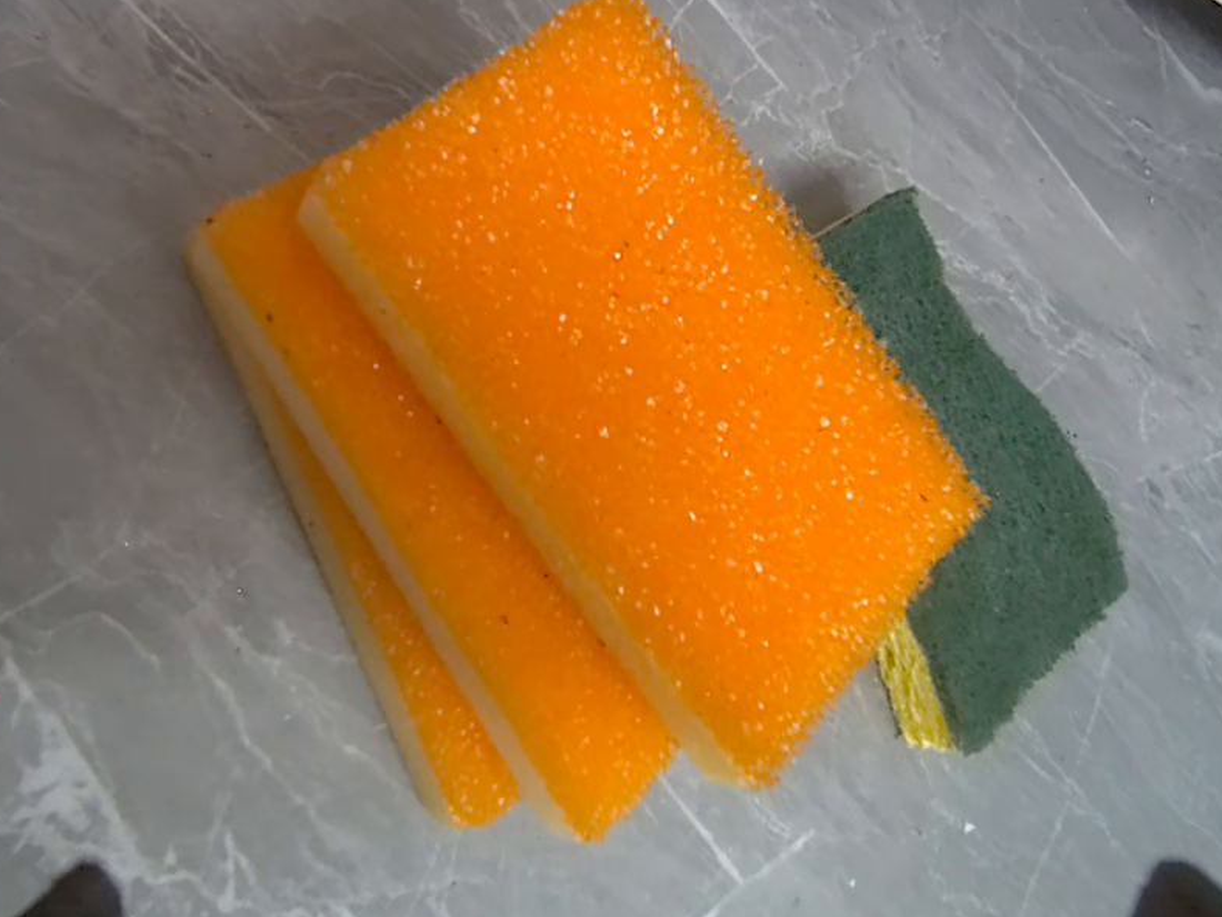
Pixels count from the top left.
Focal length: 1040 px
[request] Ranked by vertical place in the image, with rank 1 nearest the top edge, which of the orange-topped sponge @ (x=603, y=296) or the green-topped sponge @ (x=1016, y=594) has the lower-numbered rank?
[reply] the orange-topped sponge
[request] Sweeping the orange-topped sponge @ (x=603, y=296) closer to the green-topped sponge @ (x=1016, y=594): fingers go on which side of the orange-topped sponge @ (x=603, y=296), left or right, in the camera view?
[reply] left
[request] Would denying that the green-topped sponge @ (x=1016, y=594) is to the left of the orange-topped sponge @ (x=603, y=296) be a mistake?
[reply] no
